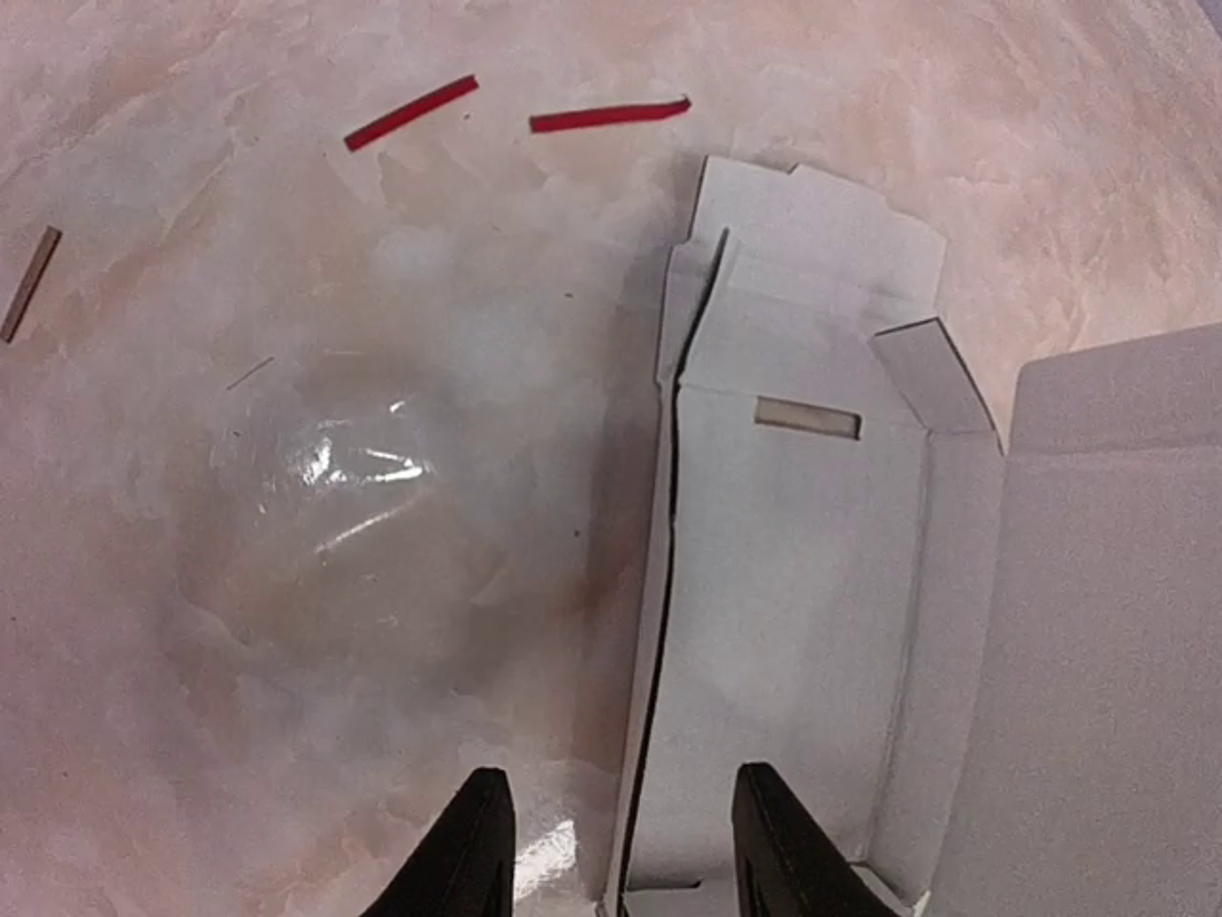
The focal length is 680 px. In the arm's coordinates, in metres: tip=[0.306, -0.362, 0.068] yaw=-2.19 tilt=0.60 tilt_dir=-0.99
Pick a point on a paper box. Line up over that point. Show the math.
Paper box: at (833, 564)
Spot straight below the gripper: (565, 710)
Offset right in the picture: about 0.067 m
Offset up in the picture: about 0.030 m
Picture right, in the arm's axes = (cos(yaw), sin(yaw)) = (cos(-2.19), sin(-2.19)) = (-0.580, -0.814)
Picture up, in the arm's axes = (-sin(yaw), cos(yaw)) = (0.814, -0.580)
Move = offset right * picture right + offset up * picture up = 0.067 * (-0.580, -0.814) + 0.030 * (0.814, -0.580) = (-0.014, -0.072) m
Target = tip + move = (0.306, -0.362) + (-0.014, -0.072) = (0.292, -0.434) m
Distance to move = sqrt((-0.014)^2 + (-0.072)^2) = 0.073 m
Lined up to begin with (within 0.02 m)? 0.073 >= 0.02, so no
